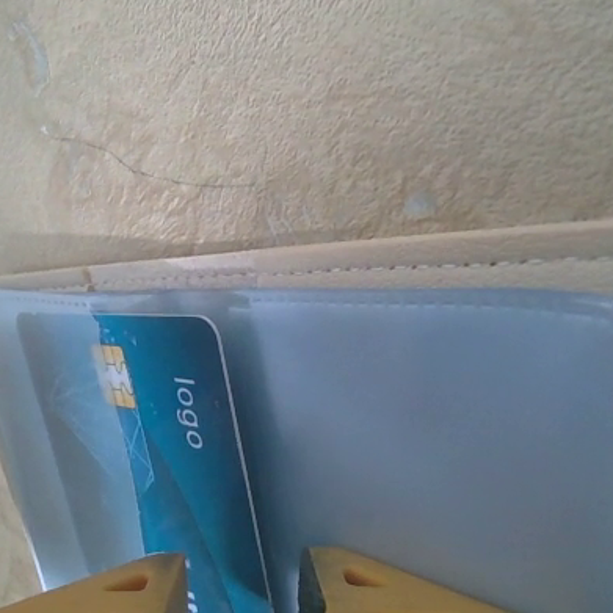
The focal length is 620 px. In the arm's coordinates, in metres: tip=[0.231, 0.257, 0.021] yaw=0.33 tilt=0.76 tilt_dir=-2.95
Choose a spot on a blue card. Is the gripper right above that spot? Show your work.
Blue card: pixel (177, 453)
Spot straight below the gripper: (251, 575)
Offset right in the image ~ -0.014 m
Offset up in the image ~ 0.017 m
Image right, in the arm's axes = (cos(yaw), sin(yaw)) = (cos(0.33), sin(0.33)) = (0.946, 0.324)
Image up, in the arm's axes = (-sin(yaw), cos(yaw)) = (-0.324, 0.946)
Move = offset right * image right + offset up * image up = -0.014 * (0.946, 0.324) + 0.017 * (-0.324, 0.946) = (-0.019, 0.012) m
Target = tip + move = (0.231, 0.257) + (-0.019, 0.012) = (0.212, 0.269) m
Distance to move = sqrt((-0.019)**2 + 0.012**2) = 0.022 m
Lined up (within 0.02 m)? 0.022 >= 0.02, so no
